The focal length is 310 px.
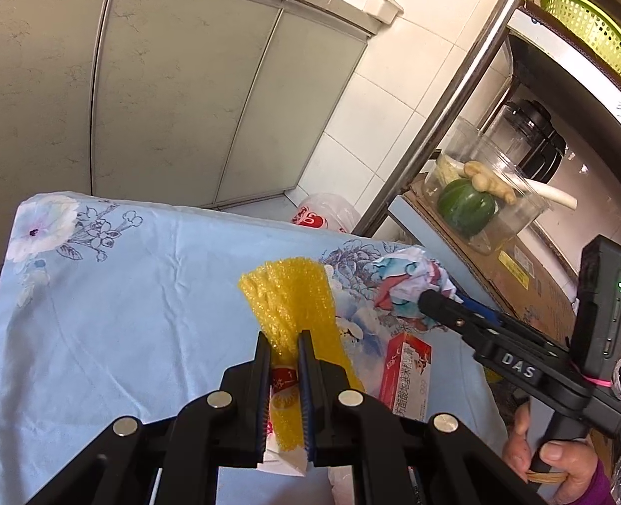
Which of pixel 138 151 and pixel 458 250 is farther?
pixel 138 151

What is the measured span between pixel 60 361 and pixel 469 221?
0.540m

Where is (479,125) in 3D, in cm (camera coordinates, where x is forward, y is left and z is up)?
(66.3, -44.3, 33.0)

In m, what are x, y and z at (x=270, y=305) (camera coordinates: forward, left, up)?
(0.132, 0.017, -0.023)

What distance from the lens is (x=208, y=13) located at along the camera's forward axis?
18.03 inches

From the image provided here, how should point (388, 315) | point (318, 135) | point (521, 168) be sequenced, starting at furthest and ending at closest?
point (318, 135) > point (521, 168) > point (388, 315)

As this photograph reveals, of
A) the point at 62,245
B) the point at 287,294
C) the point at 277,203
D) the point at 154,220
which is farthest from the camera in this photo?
the point at 277,203

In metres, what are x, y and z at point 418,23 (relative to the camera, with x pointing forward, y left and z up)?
(0.688, -0.339, 0.681)

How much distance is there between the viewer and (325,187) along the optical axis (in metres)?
1.128

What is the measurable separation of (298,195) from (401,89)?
1.939ft

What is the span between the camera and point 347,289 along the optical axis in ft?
1.094

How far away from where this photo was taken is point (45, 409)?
0.413ft

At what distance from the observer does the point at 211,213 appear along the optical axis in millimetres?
305

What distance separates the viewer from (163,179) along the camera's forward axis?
72.6cm

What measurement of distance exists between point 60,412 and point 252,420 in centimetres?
17.4

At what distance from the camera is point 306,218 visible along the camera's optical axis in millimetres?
934

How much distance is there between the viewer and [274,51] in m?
0.648

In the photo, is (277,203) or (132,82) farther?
(277,203)

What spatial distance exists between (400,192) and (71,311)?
0.495 metres

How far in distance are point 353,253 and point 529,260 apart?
0.552m

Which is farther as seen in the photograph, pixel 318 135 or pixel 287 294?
pixel 318 135

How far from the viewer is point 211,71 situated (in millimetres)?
582

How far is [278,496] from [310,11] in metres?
0.894
